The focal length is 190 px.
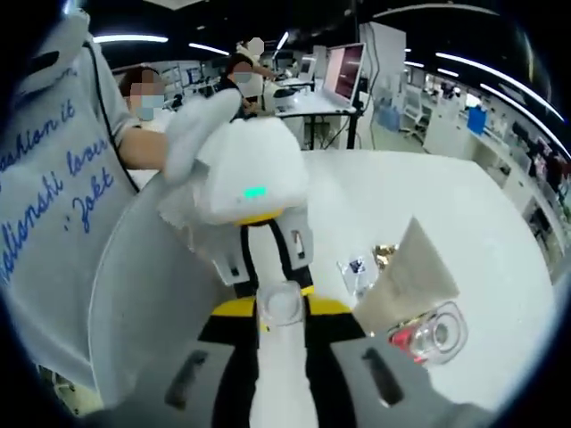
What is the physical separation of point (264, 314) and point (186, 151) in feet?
0.319

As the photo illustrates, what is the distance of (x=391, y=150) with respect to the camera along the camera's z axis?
7.163 feet

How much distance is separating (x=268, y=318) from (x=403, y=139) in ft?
11.231

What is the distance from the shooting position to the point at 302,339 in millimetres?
205

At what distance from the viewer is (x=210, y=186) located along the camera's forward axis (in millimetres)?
81

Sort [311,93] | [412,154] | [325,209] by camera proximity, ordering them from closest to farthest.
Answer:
1. [325,209]
2. [412,154]
3. [311,93]

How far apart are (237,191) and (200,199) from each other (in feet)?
0.066

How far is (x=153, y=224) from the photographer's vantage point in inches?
8.27

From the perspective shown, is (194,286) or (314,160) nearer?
(194,286)

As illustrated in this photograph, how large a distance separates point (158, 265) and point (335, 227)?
30.0 centimetres

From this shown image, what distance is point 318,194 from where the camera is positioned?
415 millimetres

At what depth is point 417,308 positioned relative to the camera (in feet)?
0.292

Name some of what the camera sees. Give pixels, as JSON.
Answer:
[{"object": "grey shirt", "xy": [53, 178]}]

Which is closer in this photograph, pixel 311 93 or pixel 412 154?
pixel 412 154

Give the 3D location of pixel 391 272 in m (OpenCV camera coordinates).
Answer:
(0.081, 0.046, 0.121)

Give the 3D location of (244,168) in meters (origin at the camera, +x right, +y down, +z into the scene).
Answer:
(-0.018, -0.020, 0.082)

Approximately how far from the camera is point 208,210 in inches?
3.21

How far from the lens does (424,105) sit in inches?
80.23
